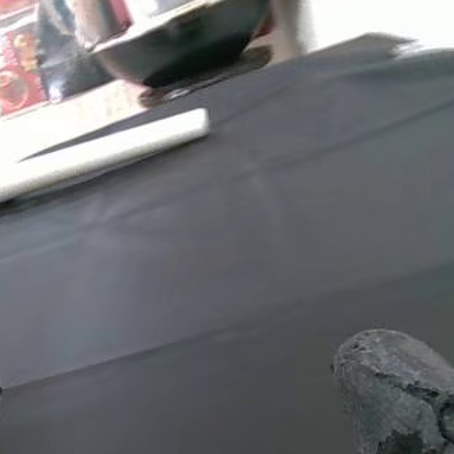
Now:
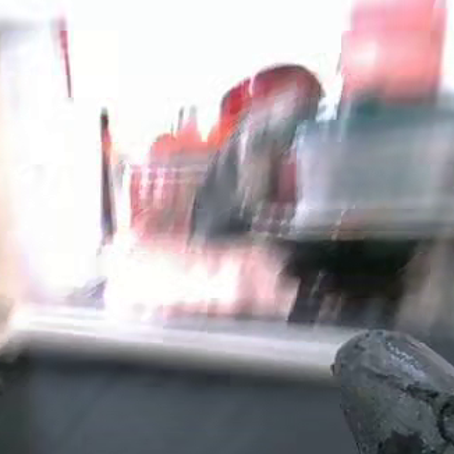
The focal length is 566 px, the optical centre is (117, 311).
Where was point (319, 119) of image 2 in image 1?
out of view
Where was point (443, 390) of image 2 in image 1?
on the gripper
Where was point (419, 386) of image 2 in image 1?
on the gripper
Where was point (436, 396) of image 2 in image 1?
on the gripper
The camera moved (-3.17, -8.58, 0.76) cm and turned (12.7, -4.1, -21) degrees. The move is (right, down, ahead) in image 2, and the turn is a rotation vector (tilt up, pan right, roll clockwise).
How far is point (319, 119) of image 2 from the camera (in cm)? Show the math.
Match in image 1: out of view, so can't triangulate
Depth: about 93.5 cm
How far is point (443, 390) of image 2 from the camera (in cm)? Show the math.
Match in image 1: it moves with the camera, so can't triangulate
Depth: about 7.3 cm
